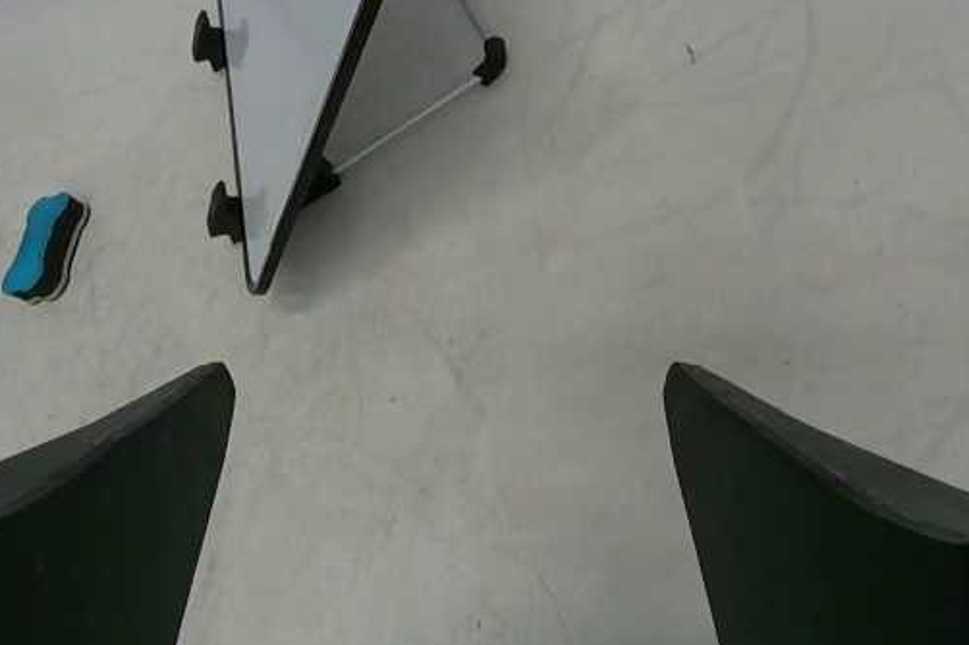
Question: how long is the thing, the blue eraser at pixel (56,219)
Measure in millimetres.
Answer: 74 mm

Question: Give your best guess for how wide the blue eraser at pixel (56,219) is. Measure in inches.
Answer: 1.5 in

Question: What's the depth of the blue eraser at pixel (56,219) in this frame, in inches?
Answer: 19.1 in

